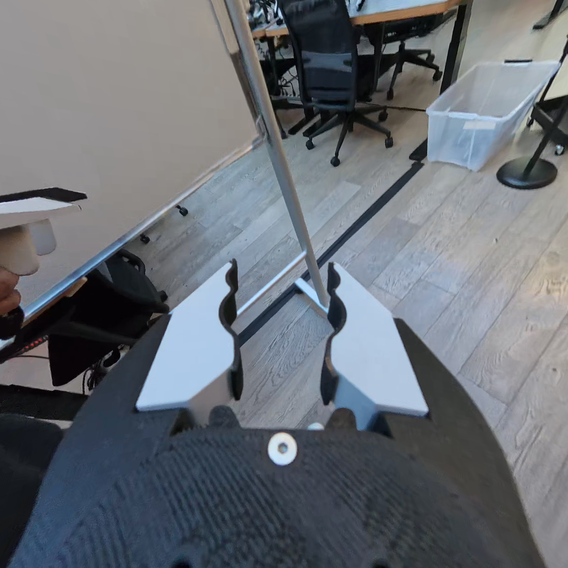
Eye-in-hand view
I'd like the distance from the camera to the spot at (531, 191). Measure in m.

1.259

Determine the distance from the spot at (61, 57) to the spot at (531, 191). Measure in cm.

186.6

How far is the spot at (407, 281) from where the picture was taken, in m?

1.203

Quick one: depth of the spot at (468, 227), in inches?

49.6

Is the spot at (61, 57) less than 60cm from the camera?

Yes

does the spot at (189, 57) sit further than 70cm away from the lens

No

